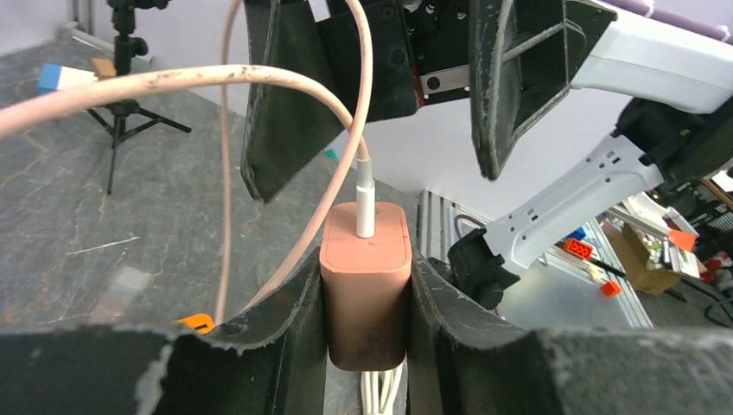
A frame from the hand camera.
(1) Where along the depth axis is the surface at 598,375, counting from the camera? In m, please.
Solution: 0.032 m
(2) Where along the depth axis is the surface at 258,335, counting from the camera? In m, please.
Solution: 0.069 m
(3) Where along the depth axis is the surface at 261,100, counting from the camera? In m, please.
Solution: 0.129 m
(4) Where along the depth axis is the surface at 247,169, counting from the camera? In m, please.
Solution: 0.121 m
